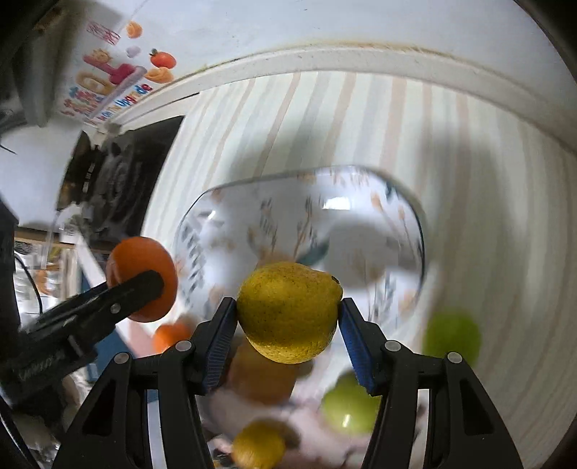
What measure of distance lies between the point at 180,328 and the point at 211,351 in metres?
0.223

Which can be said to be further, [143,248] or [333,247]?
[333,247]

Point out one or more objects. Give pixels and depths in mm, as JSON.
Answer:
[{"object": "yellow lemon", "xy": [289, 312], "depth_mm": 102}]

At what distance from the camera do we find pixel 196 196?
29.5 centimetres

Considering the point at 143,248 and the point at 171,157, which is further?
the point at 171,157

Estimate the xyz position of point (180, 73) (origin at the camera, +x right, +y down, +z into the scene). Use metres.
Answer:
(-0.209, -0.338, 0.304)

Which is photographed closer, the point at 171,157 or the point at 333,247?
the point at 333,247

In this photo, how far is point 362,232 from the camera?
18.8cm

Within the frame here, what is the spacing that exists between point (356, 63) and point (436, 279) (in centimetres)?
27.1

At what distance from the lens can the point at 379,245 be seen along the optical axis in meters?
0.180

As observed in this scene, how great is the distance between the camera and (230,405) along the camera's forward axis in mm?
236

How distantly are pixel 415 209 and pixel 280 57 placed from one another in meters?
0.272

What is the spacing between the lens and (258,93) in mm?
273

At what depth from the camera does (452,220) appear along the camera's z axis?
0.159m

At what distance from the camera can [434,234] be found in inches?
6.53

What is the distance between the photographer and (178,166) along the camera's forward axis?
1.078 feet

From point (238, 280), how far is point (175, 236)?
5.56 inches

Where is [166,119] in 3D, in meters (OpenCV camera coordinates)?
(-0.267, -0.279, 0.383)
